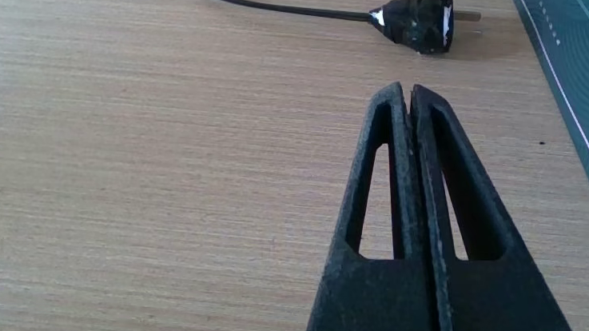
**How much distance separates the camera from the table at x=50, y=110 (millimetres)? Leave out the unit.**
269

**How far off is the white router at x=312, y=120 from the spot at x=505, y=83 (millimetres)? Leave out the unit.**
Can't see any white router

